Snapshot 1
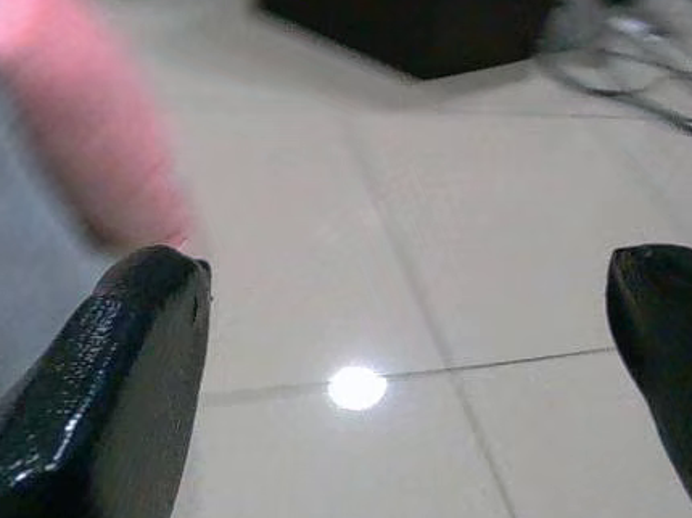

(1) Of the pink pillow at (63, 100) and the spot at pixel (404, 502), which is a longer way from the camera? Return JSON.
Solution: {"value": "spot at pixel (404, 502)"}
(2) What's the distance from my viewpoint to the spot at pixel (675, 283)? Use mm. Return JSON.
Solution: {"value_mm": 84}
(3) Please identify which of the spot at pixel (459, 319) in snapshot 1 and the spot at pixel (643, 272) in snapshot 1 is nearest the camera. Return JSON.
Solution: {"value": "spot at pixel (643, 272) in snapshot 1"}
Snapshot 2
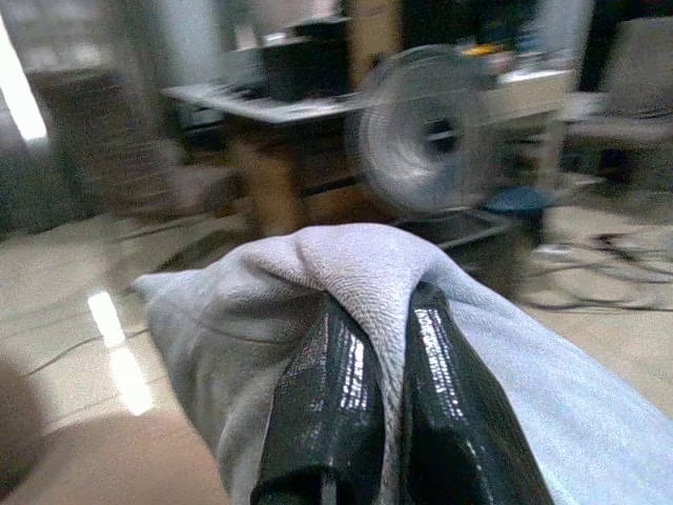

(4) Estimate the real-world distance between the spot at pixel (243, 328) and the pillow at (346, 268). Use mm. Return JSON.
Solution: {"value_mm": 55}
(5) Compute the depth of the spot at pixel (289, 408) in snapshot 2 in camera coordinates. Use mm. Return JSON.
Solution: {"value_mm": 61}
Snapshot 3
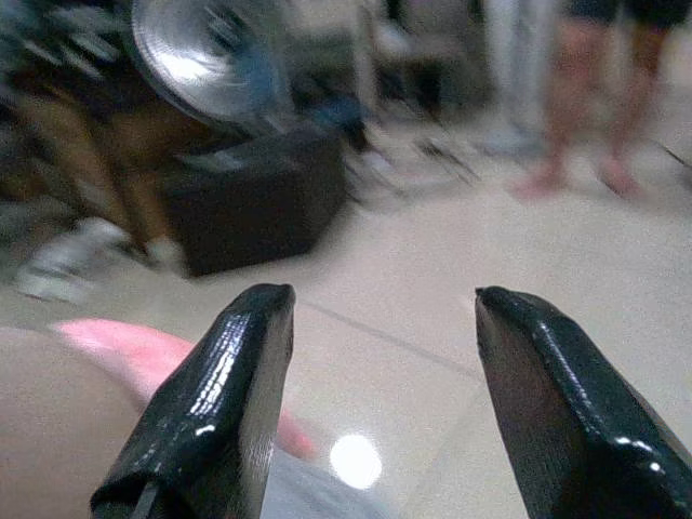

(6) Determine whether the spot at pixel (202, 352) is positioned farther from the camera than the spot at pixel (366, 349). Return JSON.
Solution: {"value": false}
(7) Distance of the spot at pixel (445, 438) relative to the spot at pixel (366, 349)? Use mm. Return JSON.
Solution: {"value_mm": 242}
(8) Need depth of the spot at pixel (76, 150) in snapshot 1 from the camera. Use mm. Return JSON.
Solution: {"value_mm": 601}
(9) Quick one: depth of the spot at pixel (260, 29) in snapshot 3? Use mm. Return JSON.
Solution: {"value_mm": 1056}
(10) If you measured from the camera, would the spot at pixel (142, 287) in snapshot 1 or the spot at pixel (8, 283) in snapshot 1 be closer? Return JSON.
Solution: {"value": "spot at pixel (142, 287) in snapshot 1"}
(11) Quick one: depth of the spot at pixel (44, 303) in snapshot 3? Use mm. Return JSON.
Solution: {"value_mm": 1155}
